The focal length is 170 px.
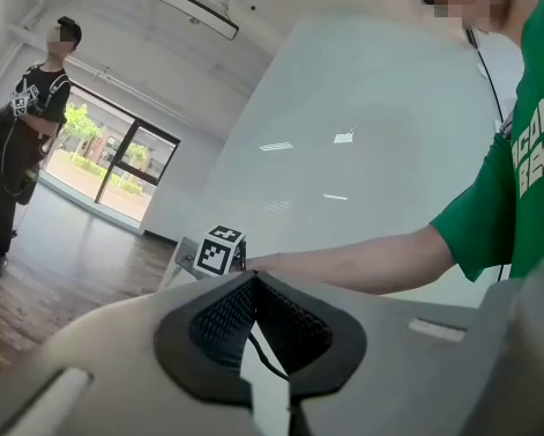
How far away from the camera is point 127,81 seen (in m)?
1.52

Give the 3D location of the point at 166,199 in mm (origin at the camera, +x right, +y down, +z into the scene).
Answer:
(-1762, -267, 2607)

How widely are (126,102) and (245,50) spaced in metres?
2.18

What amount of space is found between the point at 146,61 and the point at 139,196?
2.33m

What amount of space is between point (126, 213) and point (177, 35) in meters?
3.22

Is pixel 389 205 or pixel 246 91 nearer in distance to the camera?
pixel 389 205

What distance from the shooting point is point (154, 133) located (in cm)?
236.3

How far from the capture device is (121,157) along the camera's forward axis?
2208mm

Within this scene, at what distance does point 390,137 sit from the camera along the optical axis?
0.45 metres

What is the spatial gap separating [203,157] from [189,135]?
46.2 centimetres

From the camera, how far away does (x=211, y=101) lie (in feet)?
8.10

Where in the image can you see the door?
[348,149]

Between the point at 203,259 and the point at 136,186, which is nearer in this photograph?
the point at 203,259

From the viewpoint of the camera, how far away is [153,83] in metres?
1.88

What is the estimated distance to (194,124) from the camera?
90.16 inches

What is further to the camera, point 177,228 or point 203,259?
point 177,228

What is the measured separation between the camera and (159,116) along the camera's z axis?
7.357 feet

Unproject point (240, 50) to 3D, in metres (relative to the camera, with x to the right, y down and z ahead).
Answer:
(-0.441, -2.608, 1.930)
